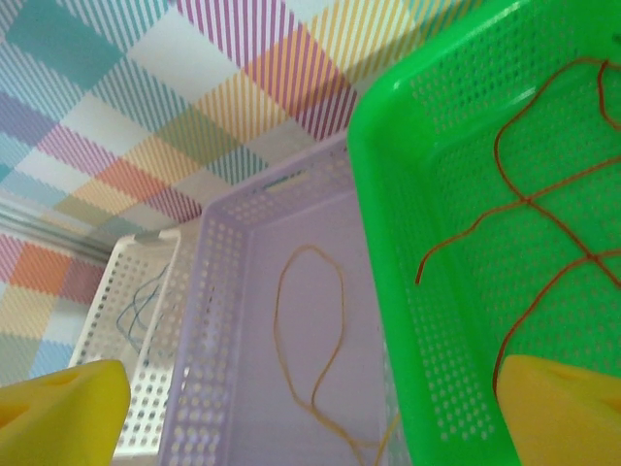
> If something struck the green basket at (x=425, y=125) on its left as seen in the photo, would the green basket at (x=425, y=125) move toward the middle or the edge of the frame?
The edge.
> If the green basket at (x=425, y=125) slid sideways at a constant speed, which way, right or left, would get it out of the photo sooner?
Right.
